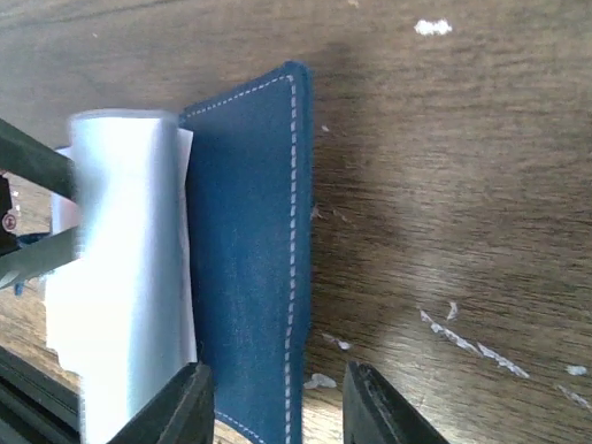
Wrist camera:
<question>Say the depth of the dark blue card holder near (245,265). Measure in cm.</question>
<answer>12.1</answer>
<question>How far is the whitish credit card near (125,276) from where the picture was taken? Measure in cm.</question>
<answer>12.2</answer>
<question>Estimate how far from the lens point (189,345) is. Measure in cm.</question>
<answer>13.2</answer>
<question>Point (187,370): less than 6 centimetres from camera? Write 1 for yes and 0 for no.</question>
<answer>0</answer>
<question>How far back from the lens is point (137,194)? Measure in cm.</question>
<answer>12.2</answer>
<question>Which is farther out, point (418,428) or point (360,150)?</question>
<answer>point (360,150)</answer>
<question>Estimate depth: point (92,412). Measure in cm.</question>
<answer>12.2</answer>
